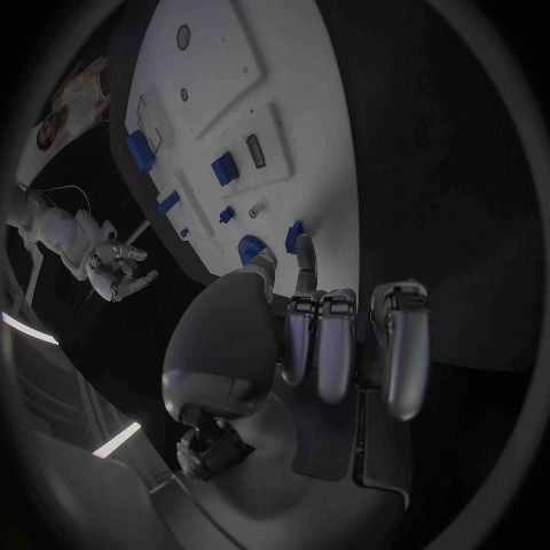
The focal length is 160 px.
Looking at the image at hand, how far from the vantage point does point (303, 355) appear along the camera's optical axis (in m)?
0.072

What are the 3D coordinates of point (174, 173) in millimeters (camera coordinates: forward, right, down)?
(216, -179, -143)

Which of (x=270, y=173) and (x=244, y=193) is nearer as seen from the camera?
(x=270, y=173)

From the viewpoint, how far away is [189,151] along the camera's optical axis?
0.547ft

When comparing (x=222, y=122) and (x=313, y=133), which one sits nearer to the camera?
(x=313, y=133)

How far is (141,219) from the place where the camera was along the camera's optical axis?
3.350 feet

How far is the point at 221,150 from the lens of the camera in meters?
0.135

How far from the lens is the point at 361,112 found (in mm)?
75

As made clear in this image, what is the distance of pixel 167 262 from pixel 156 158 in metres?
1.355

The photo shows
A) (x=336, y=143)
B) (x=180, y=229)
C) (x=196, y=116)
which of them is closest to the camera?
(x=336, y=143)

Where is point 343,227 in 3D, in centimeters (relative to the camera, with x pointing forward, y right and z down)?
(13.7, 6.1, -3.6)

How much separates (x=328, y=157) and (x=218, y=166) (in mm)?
100

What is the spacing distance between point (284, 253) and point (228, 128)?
13.5 centimetres

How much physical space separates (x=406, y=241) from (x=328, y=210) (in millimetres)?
78

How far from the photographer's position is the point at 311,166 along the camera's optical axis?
0.382 feet

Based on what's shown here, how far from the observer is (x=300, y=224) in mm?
159

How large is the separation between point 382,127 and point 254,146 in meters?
0.101

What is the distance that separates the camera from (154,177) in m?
0.252

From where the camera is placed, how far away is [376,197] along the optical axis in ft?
0.356

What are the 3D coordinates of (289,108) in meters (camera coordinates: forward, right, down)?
(0.092, 0.009, -0.101)

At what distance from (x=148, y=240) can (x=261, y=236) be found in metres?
1.549

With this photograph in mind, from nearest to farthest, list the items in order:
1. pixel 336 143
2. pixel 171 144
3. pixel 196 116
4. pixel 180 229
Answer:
pixel 336 143 → pixel 196 116 → pixel 171 144 → pixel 180 229

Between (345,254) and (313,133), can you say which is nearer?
(313,133)
